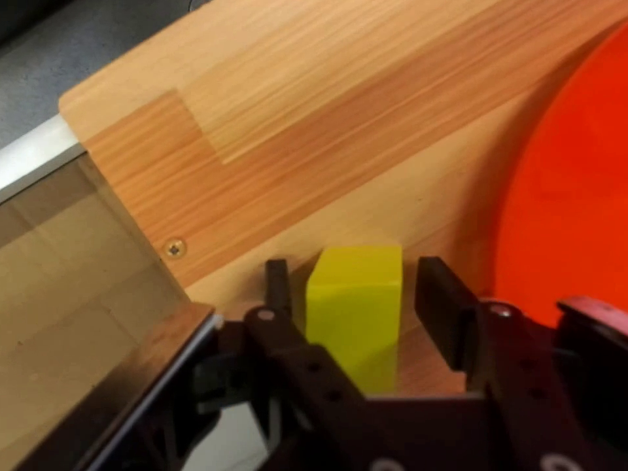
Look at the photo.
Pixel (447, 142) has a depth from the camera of 18 cm.
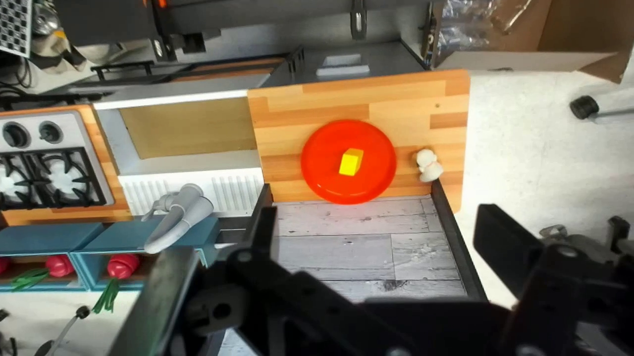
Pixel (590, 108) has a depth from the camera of 110 cm.
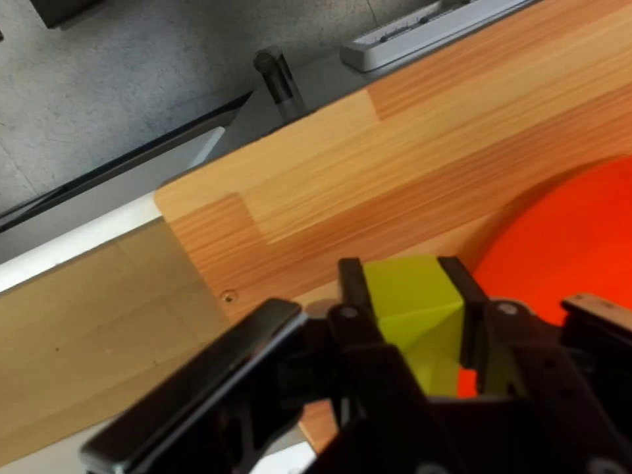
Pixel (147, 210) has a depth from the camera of 23 cm.
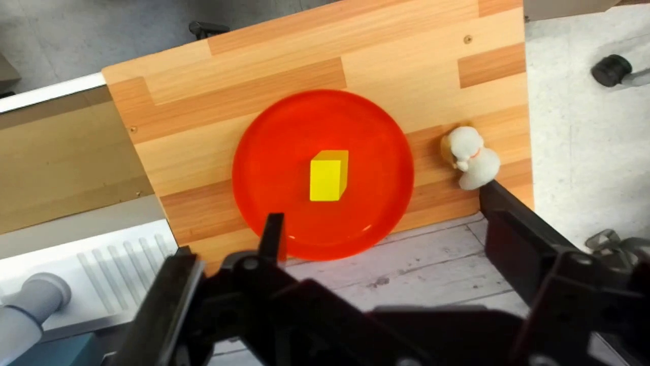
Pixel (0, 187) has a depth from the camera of 49 cm.
